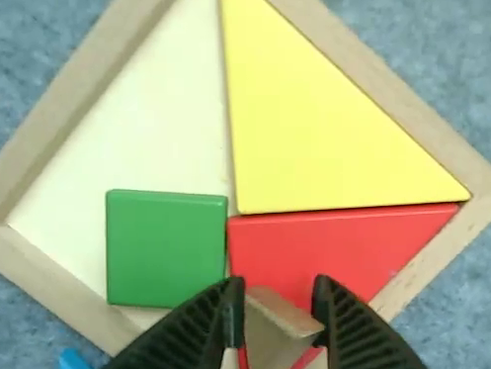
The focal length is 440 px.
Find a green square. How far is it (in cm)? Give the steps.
Location: (167, 245)
Edge pixels: (106, 248), (225, 250)
Apparent span = √((225 − 106)² + (250 − 248)²) = 119 px
Actual span ≈ 3.5 cm
Depth = focal length × actual span / apparent span = 440 × 3.5 / 119 = 12.9 cm
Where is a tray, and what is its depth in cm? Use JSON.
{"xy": [68, 97], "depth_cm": 12.7}
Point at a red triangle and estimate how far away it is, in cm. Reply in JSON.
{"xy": [363, 240], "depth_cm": 13.1}
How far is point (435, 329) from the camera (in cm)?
14.7
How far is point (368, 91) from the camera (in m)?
0.125
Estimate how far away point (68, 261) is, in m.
0.142
